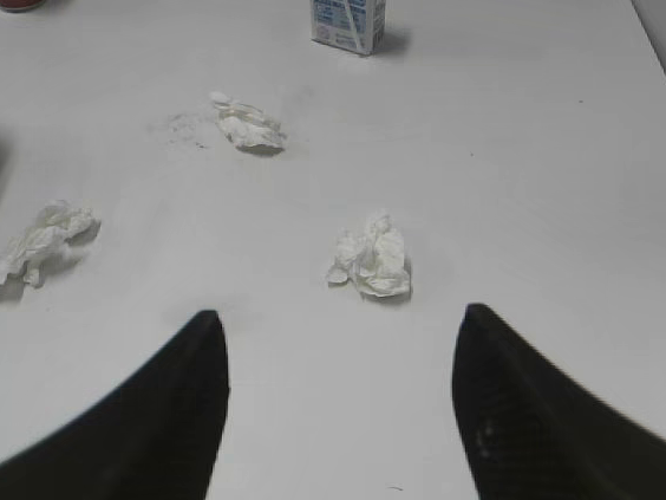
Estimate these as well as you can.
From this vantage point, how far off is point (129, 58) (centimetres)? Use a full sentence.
Point (129, 58) has a depth from the camera of 53.9 cm.

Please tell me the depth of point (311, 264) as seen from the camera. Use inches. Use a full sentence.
The range from the camera to point (311, 264) is 15.7 in.

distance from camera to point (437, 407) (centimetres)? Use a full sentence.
The distance between the lens and point (437, 407) is 33.7 cm.

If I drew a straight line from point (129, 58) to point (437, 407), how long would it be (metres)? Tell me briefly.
Straight-line distance, point (129, 58) to point (437, 407): 0.417 m.

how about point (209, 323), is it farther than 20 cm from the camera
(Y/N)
N

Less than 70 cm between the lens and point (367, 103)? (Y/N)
Y

